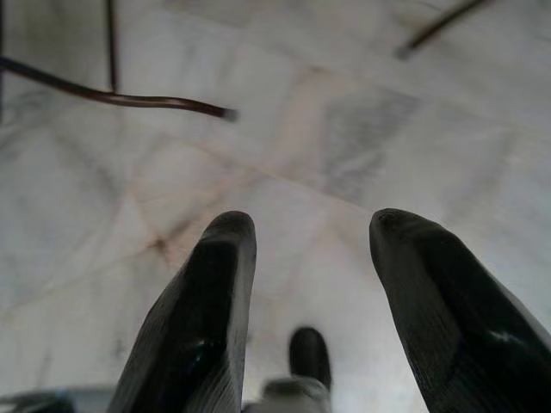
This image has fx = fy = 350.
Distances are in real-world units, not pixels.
How far is the spot at pixel (x=238, y=112) away from the spot at pixel (x=66, y=227)?
=> About 47.3 cm, straight-line.
How far is the spot at pixel (x=48, y=118) away from the spot at pixel (x=375, y=360)?
=> About 91.3 cm, straight-line.
How far is the spot at pixel (x=236, y=64) away from the spot at pixel (x=341, y=36)?
=> About 25.4 cm, straight-line.
